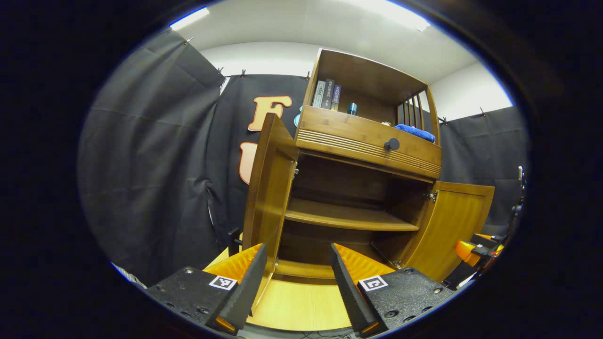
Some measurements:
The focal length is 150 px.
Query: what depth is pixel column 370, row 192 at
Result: Approximately 76.4 centimeters.
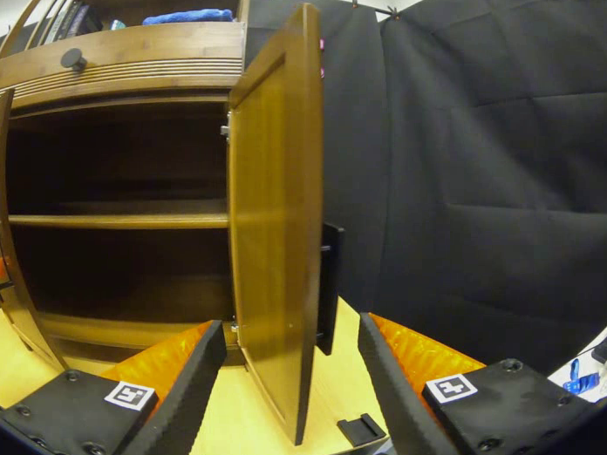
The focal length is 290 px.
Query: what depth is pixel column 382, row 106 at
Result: Approximately 103.5 centimeters.
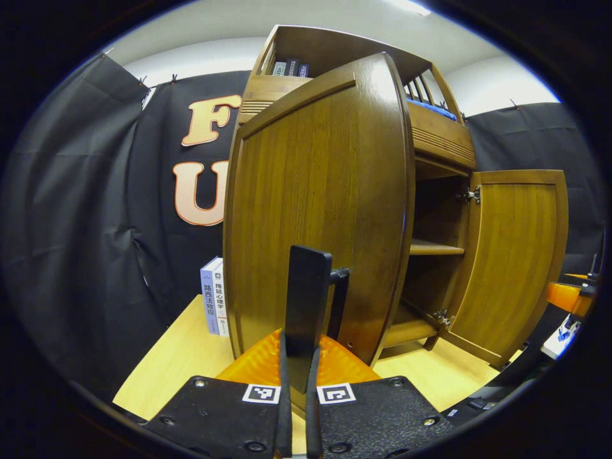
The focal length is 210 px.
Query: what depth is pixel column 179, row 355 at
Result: Approximately 35.8 centimeters.
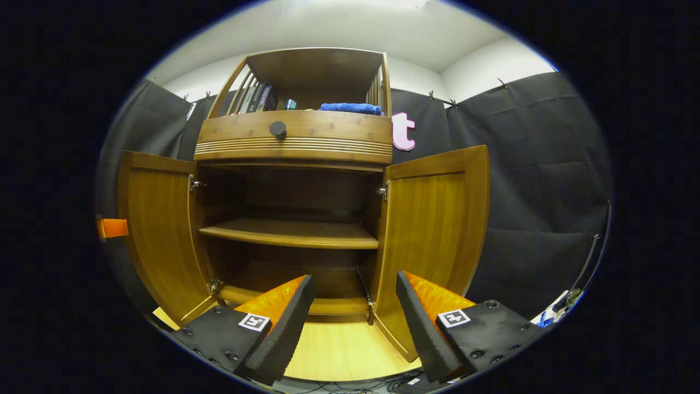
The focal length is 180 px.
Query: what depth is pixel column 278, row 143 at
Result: Approximately 38.2 centimeters.
